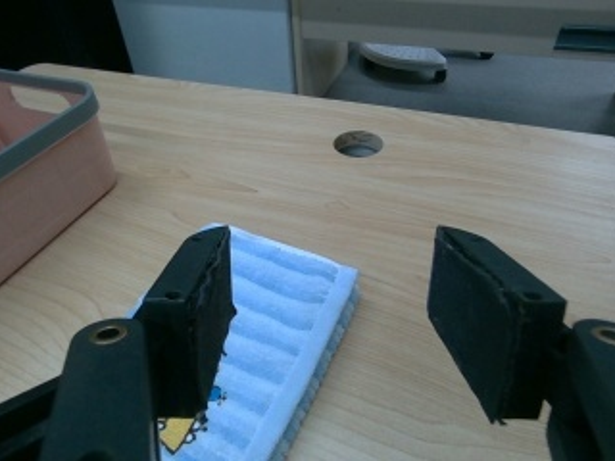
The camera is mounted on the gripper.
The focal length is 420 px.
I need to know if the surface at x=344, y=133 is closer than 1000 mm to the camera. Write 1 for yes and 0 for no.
1

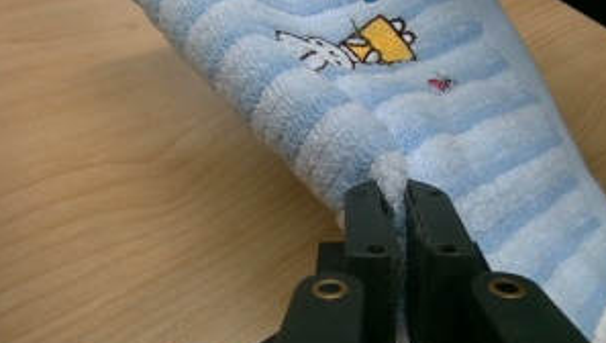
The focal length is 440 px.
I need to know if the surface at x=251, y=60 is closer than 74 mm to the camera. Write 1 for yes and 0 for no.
0

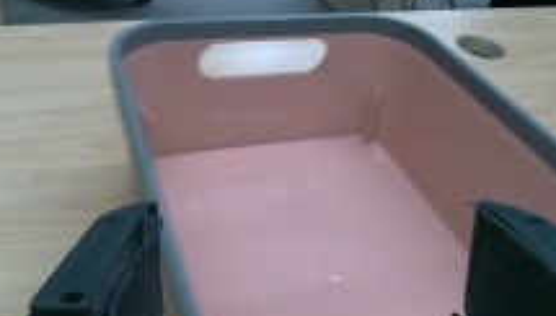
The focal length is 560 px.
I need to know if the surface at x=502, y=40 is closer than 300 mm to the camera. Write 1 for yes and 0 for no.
0

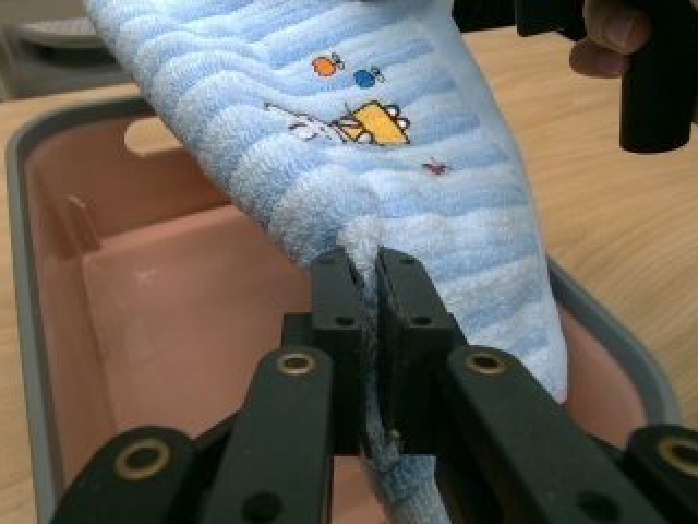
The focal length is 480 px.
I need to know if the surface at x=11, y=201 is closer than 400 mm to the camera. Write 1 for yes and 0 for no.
1

